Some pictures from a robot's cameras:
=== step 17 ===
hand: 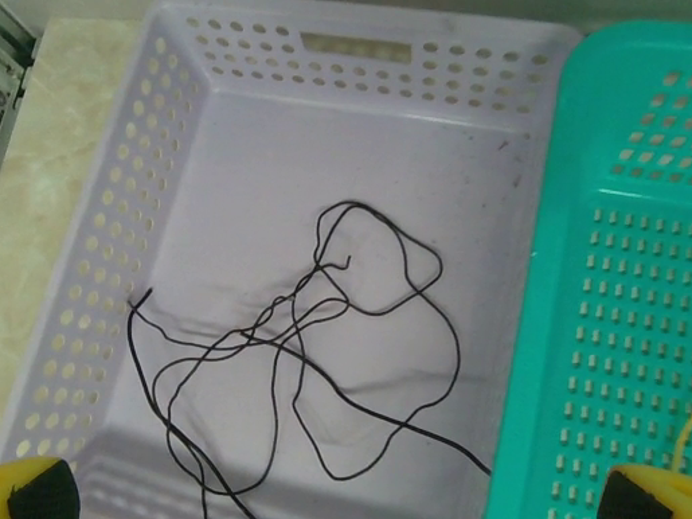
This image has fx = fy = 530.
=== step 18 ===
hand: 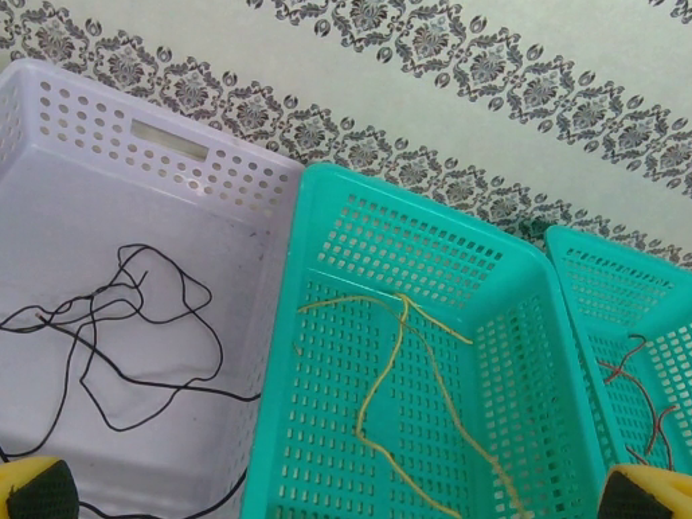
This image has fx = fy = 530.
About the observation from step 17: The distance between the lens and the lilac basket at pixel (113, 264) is 32.5 centimetres.
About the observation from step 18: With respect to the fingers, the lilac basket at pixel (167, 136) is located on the left.
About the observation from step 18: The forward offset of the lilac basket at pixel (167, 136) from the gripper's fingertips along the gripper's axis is 40.3 centimetres.
